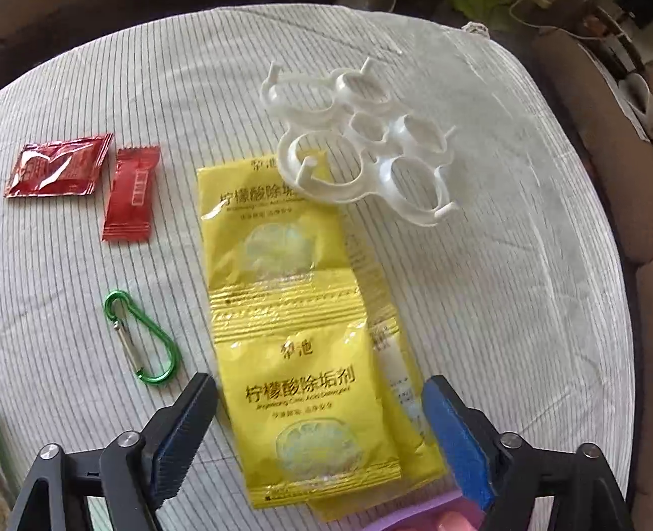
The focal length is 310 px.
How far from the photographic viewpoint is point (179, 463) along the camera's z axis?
0.222 ft

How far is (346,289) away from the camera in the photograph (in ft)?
0.38

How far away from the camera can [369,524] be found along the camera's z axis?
0.348 ft

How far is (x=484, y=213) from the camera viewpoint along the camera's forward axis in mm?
165

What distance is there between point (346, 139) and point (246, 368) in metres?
0.11

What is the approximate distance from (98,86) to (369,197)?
0.18 meters

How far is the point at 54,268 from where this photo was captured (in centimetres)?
10.4

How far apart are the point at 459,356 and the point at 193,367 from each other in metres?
0.12

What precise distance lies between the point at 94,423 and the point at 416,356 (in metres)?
0.15

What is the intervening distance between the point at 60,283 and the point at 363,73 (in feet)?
0.67

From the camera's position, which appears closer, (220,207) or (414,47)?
(220,207)

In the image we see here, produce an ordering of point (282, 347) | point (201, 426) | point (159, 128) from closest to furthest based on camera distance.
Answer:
point (201, 426) → point (282, 347) → point (159, 128)

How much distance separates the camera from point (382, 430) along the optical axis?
0.319 ft

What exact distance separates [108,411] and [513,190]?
25.7 cm

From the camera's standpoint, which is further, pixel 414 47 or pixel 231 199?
pixel 414 47

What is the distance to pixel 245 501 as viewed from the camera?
10.1 centimetres

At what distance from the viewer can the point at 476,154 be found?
0.574 ft

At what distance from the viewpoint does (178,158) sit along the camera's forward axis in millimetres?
131

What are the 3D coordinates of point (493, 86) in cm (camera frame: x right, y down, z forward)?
(14.1, -15.4, 20.2)

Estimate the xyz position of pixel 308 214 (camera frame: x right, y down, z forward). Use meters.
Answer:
(-0.007, -0.021, 0.124)

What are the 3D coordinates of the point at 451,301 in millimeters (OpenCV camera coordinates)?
(63, 17, 147)

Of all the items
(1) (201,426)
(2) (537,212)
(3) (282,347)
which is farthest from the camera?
(2) (537,212)

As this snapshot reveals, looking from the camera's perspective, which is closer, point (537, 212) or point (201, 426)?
point (201, 426)
